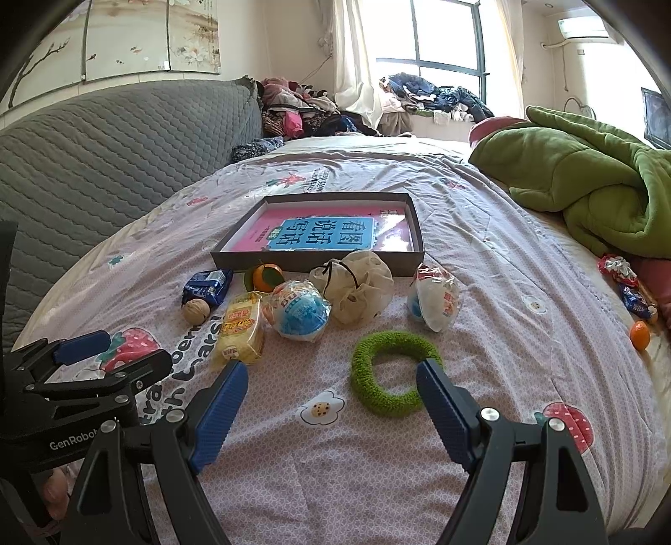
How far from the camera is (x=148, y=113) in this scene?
627 millimetres

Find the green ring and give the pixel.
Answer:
(392, 372)

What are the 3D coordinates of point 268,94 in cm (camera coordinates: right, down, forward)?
(-50.1, -154.9, 151.6)

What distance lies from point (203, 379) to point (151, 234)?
48.5cm

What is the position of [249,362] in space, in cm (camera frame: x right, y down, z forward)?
(-6.9, 5.7, 20.1)

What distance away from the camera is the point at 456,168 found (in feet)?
2.131

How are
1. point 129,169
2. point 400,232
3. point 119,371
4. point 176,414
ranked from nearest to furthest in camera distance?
point 176,414 < point 119,371 < point 400,232 < point 129,169

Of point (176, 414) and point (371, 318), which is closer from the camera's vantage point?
point (176, 414)

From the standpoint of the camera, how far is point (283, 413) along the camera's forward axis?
174 millimetres

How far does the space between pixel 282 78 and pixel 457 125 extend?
6.032 feet

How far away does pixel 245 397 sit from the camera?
18.6cm

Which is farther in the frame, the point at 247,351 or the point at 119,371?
the point at 247,351

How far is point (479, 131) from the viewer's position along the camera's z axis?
65.6 cm

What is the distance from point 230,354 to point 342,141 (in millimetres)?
1464

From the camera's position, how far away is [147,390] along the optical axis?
0.634 feet

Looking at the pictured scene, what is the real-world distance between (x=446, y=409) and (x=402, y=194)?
45.1 cm

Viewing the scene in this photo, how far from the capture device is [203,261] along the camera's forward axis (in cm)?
37.7

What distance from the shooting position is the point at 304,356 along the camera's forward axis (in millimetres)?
216
